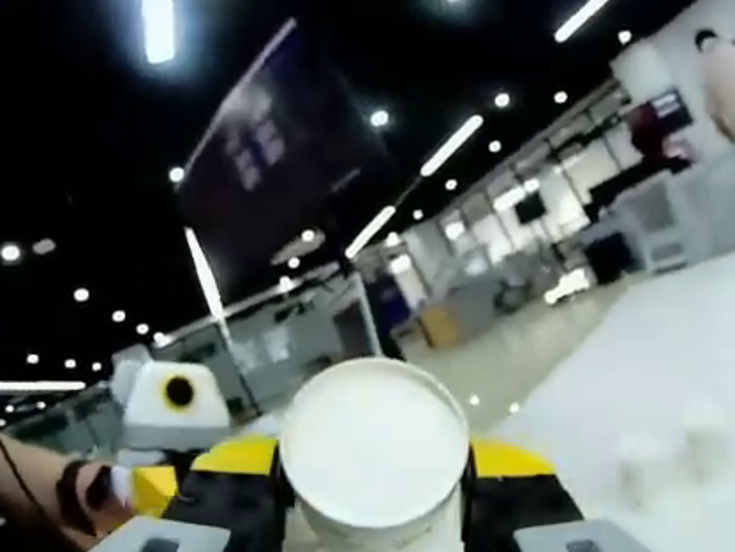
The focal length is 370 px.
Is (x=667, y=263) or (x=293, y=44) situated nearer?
(x=293, y=44)

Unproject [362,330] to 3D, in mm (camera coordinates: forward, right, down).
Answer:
(661, -9, 97)

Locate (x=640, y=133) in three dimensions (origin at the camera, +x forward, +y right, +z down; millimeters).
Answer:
(2070, 2013, -1055)

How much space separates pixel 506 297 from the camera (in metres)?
5.547

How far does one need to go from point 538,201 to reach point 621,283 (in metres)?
1.483

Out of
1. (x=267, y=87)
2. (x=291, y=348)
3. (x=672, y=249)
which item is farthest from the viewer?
(x=291, y=348)

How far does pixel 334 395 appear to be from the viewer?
0.103 metres

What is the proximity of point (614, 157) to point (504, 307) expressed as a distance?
297.5 cm

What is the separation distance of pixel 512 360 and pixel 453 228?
280.5 cm

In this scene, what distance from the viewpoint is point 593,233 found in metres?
3.889

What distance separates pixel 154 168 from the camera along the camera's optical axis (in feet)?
8.914

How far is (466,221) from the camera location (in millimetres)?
5842

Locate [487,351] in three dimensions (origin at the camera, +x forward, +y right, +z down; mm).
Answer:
(4480, 1507, 955)

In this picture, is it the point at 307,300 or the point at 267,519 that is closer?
the point at 267,519

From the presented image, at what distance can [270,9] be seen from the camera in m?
1.878

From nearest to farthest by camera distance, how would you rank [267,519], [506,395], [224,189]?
[267,519]
[224,189]
[506,395]

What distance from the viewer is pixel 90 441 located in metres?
4.692

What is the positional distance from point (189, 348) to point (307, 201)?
6644mm

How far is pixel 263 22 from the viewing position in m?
1.949

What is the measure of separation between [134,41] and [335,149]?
6.577 ft

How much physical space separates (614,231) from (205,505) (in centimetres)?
458.5

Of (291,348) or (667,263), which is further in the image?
(291,348)

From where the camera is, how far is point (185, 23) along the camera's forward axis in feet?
5.444
